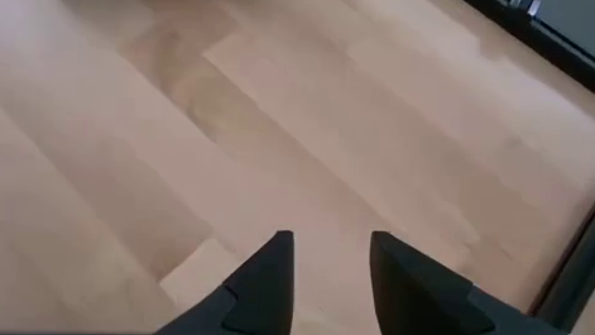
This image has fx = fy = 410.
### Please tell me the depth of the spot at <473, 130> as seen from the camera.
34.6 centimeters

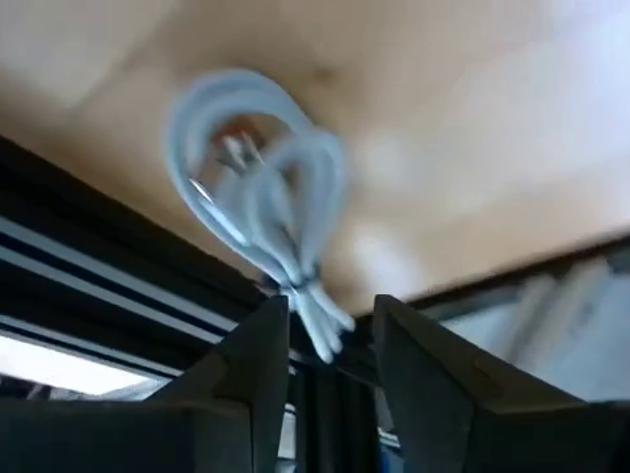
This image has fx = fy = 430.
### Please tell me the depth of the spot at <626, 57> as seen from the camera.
10.2 centimeters

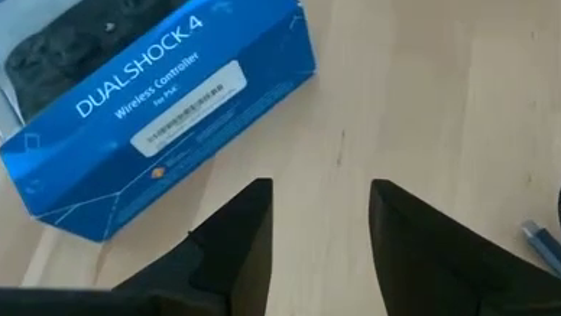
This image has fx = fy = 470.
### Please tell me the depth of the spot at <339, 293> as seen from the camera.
24.9 centimeters

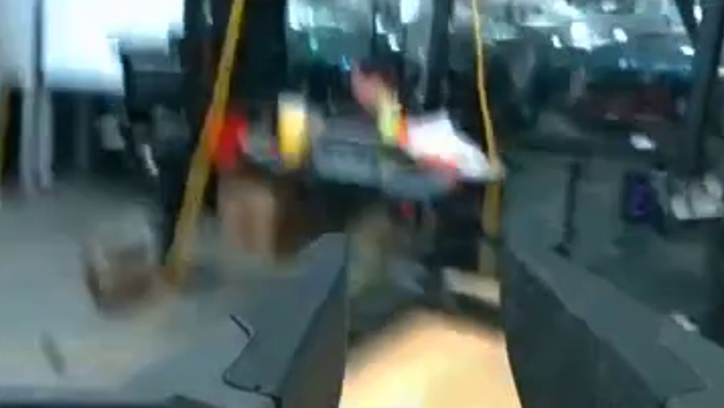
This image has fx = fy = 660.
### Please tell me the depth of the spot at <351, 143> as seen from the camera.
225.4 centimeters

